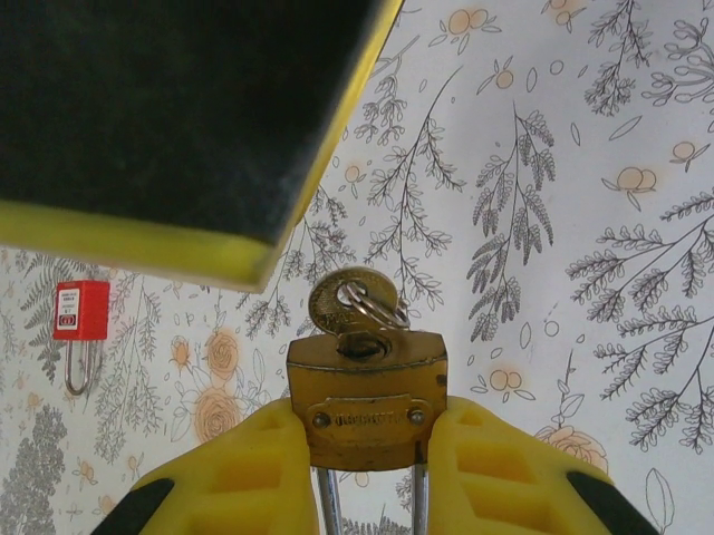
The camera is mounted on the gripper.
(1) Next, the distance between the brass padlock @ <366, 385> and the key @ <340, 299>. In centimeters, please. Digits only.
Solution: 1.6
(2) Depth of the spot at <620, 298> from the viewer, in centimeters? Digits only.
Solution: 17.4
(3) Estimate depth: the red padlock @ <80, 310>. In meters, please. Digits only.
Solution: 0.321
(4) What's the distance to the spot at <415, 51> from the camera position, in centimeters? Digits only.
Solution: 23.0
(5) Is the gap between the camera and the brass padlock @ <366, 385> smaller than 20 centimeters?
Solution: yes
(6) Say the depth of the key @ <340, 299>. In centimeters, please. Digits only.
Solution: 8.1
